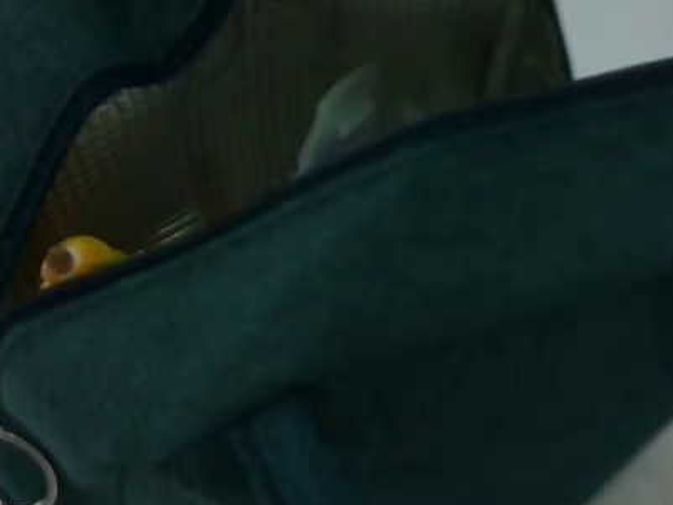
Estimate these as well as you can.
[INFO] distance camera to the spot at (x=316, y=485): 21.8 cm
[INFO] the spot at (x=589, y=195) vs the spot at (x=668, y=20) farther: the spot at (x=668, y=20)
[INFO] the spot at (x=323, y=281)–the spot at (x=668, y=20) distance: 42.2 cm
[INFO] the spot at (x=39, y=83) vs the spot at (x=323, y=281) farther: the spot at (x=39, y=83)
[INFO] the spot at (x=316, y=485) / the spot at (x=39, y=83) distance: 12.8 cm
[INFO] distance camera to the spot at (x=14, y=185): 26.6 cm
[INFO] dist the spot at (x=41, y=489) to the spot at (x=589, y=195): 16.4 cm
